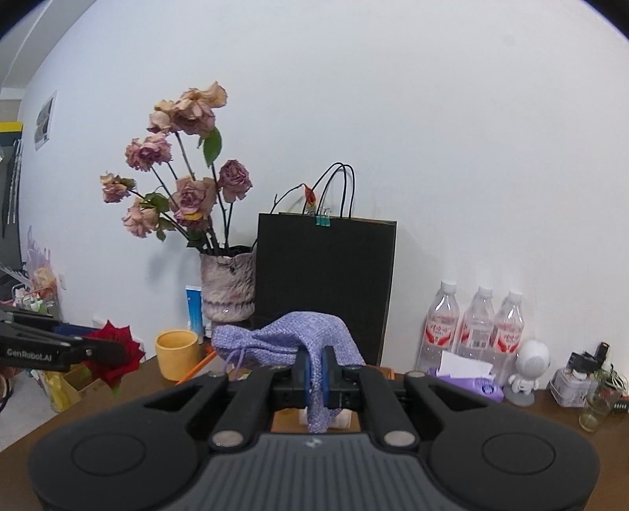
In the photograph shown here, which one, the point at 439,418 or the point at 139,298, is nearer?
the point at 439,418

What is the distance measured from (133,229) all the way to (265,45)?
54.8cm

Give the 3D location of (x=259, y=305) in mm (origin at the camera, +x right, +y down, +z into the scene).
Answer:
(-110, 43, 576)

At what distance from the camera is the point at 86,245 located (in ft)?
3.25

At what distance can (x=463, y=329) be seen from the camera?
0.53 metres

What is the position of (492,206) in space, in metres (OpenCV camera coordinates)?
(0.352, -0.154, 0.486)

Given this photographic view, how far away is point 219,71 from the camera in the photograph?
604mm

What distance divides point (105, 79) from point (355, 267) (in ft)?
4.29

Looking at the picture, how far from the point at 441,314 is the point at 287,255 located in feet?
1.03

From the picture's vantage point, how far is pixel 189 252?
771 millimetres

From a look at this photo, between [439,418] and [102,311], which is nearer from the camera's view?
[439,418]

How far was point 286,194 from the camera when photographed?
1.939 feet

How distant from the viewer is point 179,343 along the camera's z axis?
59.3 cm

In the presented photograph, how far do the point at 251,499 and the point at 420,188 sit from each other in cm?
58.4

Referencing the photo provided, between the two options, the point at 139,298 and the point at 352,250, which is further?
the point at 139,298

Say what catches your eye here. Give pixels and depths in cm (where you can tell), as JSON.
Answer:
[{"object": "purple tissue pack", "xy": [466, 383]}, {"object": "purple knit drawstring pouch", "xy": [291, 337], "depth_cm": 14.5}]

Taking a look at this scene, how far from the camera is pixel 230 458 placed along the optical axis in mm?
48

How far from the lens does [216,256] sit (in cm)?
58.2
